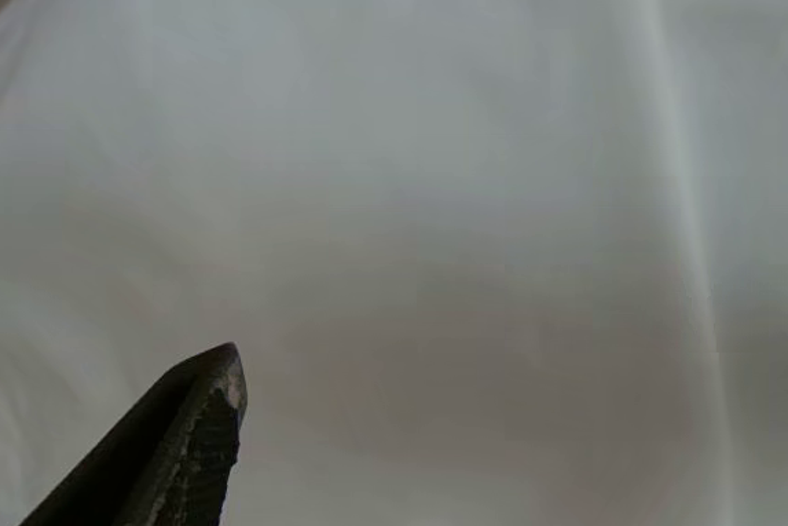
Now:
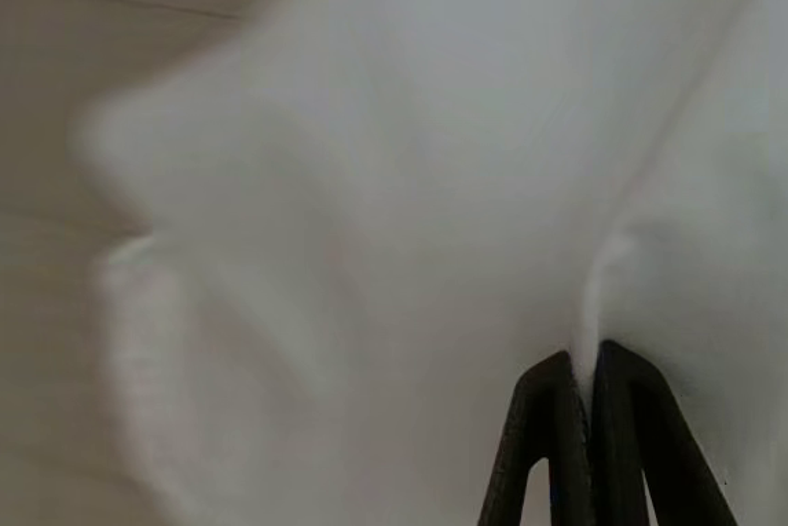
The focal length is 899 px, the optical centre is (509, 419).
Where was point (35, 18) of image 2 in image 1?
out of view
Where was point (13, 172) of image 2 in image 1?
out of view
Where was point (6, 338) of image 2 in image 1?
out of view
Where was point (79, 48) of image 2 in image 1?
out of view
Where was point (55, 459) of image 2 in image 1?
out of view
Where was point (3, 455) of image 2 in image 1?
out of view
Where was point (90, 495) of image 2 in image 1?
out of view
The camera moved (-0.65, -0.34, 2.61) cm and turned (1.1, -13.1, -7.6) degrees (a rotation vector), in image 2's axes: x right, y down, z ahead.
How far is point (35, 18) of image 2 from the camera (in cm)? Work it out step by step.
Same point in image 1: out of view, so can't triangulate
Depth by eye ≈ 73.8 cm
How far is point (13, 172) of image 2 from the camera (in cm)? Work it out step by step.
Same point in image 1: out of view, so can't triangulate
Depth by eye ≈ 73.7 cm
